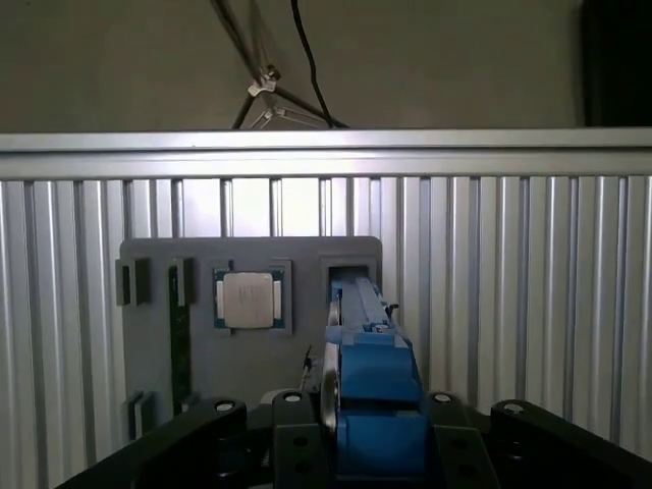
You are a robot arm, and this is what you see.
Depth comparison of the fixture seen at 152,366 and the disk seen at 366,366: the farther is the fixture.
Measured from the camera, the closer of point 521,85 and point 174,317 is point 174,317.
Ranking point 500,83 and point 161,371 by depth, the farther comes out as point 500,83.
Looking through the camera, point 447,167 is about 324 mm away.
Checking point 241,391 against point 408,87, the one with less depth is point 241,391.
